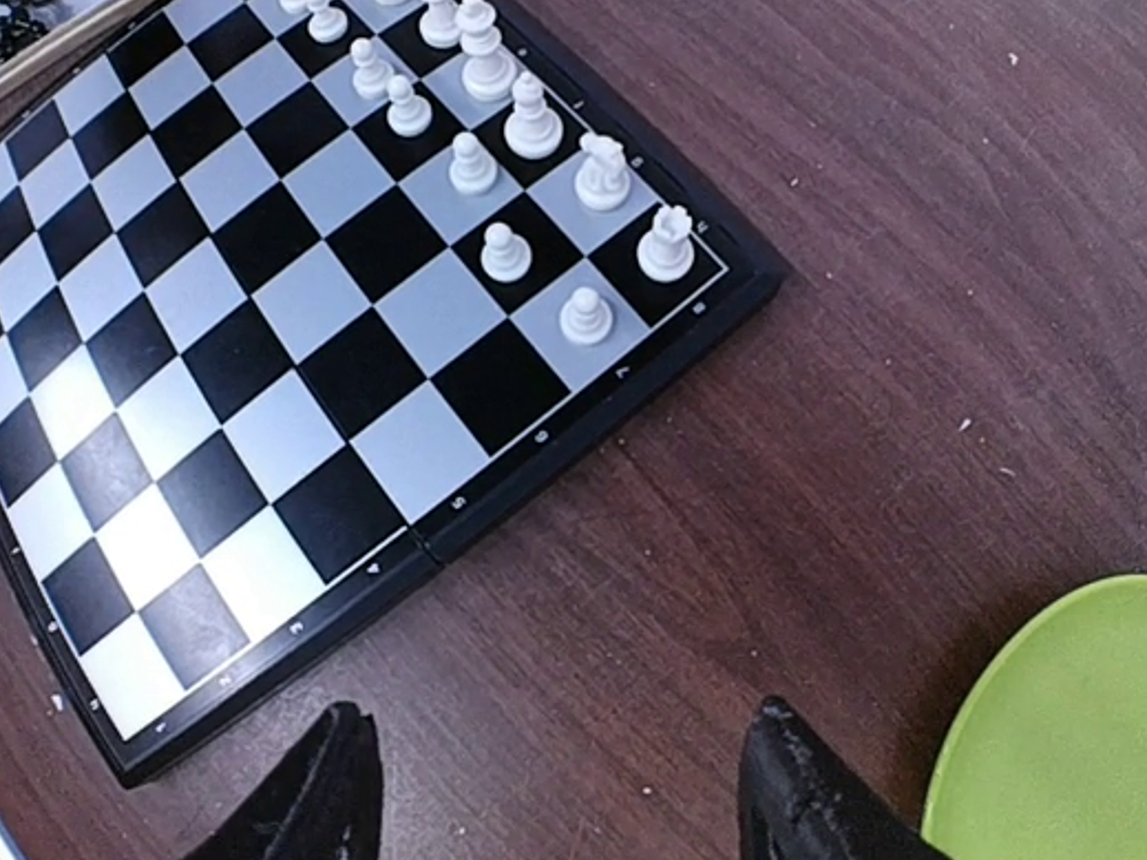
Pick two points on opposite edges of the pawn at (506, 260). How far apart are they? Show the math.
True size ≈ 1.7 cm
Edge pixels: (506, 226), (506, 281)
Size in pixels = 281 - 226 = 55 px
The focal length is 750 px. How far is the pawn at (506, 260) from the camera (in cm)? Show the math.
Distance from the camera = focal length * true size / size in pixels = 750 * 1.7 / 55 = 23.2 cm
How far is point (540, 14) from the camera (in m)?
0.291
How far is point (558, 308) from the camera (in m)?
0.235
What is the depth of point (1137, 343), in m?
0.234
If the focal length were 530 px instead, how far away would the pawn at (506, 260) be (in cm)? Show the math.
Distance from the camera = focal length * true size / size in pixels = 530 * 1.7 / 55 = 16.4 cm
